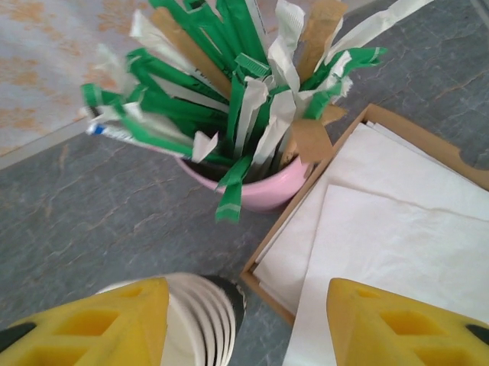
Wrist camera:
The brown cardboard carrier seen at (435, 146) and the pink cup seen at (270, 187) differ in distance from the gripper's fingertips, and the farther object is the brown cardboard carrier.
To place the pink cup seen at (270, 187) at the green packet seen at (362, 57), the robot would have to move it horizontally to the right in the image.
The way the brown cardboard carrier seen at (435, 146) must go, vertically in the frame, to land at the green packet seen at (362, 57) is up.
versus the brown cardboard carrier seen at (435, 146), the green packet seen at (362, 57) in camera depth: closer
